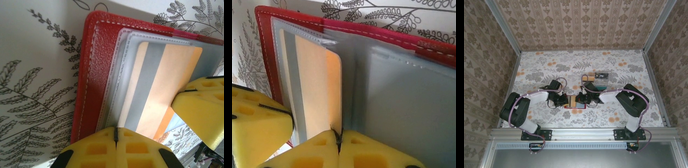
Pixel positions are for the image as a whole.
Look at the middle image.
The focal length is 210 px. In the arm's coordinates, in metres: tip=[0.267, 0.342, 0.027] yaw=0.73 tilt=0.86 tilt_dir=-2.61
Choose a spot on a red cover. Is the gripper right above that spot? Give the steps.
Red cover: at (265, 49)
Going straight down, the gripper lands at: (354, 132)
Gap right in the image ~ -0.075 m
Gap up in the image ~ 0.027 m
Image right, in the arm's axes = (cos(yaw), sin(yaw)) = (cos(0.73), sin(0.73)) = (0.745, 0.667)
Image up, in the arm's axes = (-sin(yaw), cos(yaw)) = (-0.667, 0.745)
Move = gap right * image right + gap up * image up = -0.075 * (0.745, 0.667) + 0.027 * (-0.667, 0.745) = (-0.074, -0.030) m
New position = tip + move = (0.267, 0.342) + (-0.074, -0.030) = (0.193, 0.312) m
Distance to move = sqrt((-0.074)**2 + (-0.030)**2) = 0.080 m
Lined up (within 0.02 m)? 0.080 >= 0.02, so no
